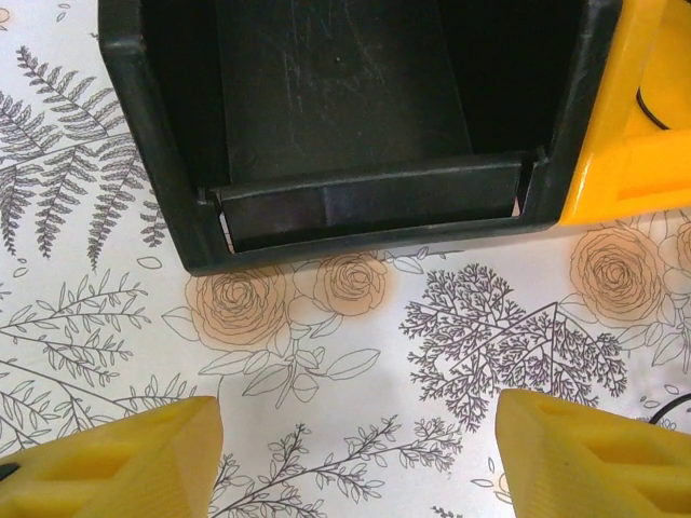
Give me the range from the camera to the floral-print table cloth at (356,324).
15.5 centimeters

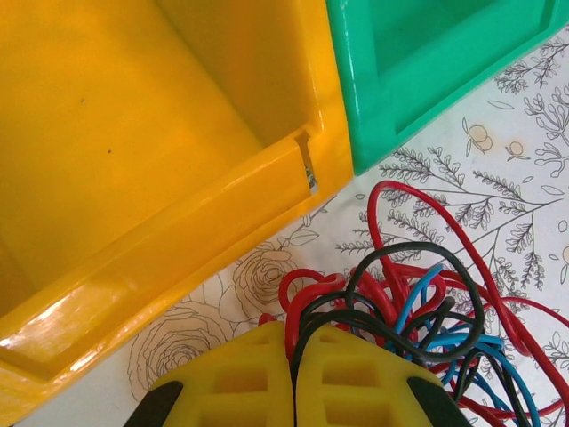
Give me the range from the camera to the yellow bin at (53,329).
8.4 centimeters

